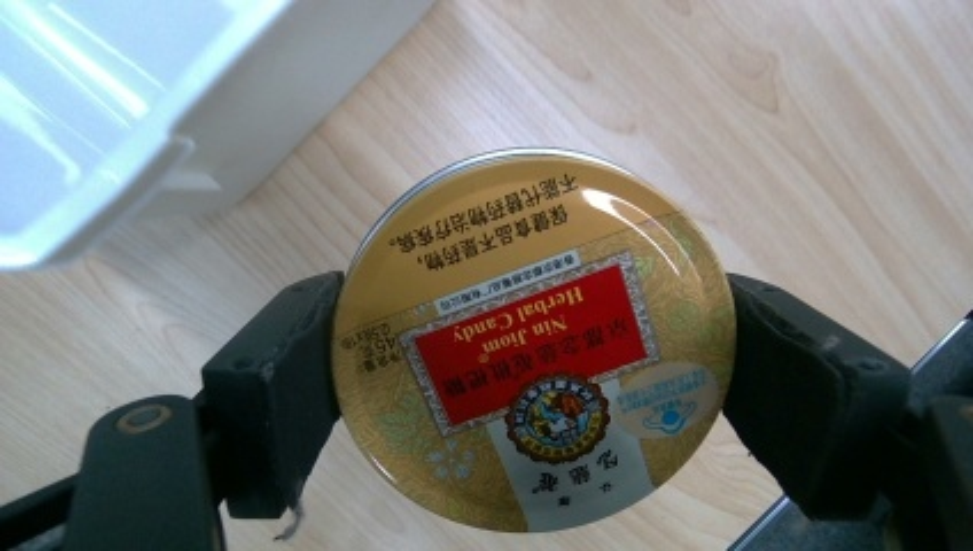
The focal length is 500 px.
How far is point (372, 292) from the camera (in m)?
0.069
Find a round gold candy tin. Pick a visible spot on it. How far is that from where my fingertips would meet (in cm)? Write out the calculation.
Where the fingertips would meet: pixel (524, 313), depth ≈ 11.2 cm
Round gold candy tin: pixel (535, 329), depth ≈ 7.1 cm
Forward = object depth - fingertip depth = 7.1 - 11.2 = -4.1 cm
Right of the fingertips ≈ -0.2 cm
Down from the fingertips ≈ -0.1 cm
Total distance = √(forward² + right² + down²) = √((-4.1)² + (-0.2)² + (-0.1)²) = 4.1 cm
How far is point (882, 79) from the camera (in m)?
0.251
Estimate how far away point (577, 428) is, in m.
0.076
